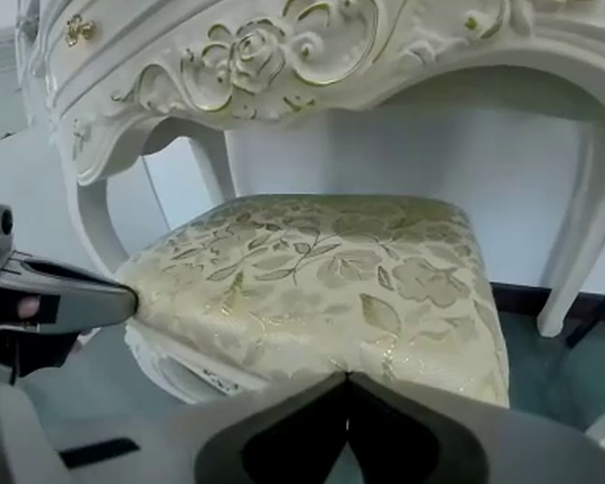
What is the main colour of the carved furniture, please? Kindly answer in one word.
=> White
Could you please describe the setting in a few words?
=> Indoors, on a blue-green floor
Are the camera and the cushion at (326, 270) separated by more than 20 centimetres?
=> No.
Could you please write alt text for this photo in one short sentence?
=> Gripper jaws reach towards a padded, floral-patterned seat beneath an ornately carved piece of furniture.
